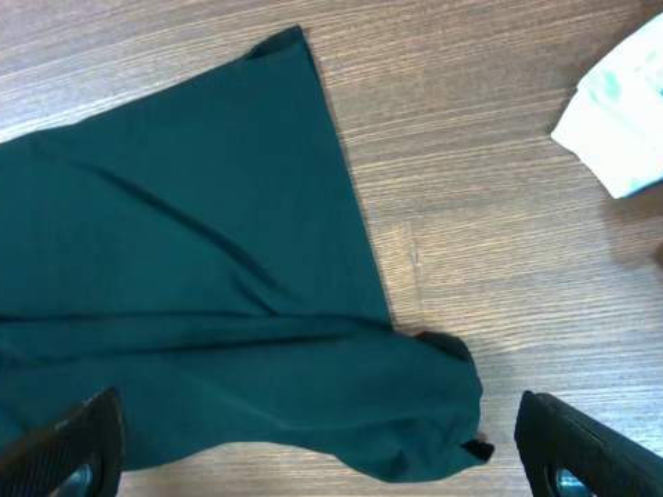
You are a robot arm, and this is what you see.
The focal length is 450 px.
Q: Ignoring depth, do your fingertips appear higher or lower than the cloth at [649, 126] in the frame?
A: Lower
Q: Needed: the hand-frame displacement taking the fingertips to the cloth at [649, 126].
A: Right: 0.181 m / up: 0.029 m / forward: 0.189 m
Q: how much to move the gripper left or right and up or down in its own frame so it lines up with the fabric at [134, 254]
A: Left: 0.156 m / down: 0.080 m
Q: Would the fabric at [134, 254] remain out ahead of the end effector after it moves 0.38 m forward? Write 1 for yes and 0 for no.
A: 0
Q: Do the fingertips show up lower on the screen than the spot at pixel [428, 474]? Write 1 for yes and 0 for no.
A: 0
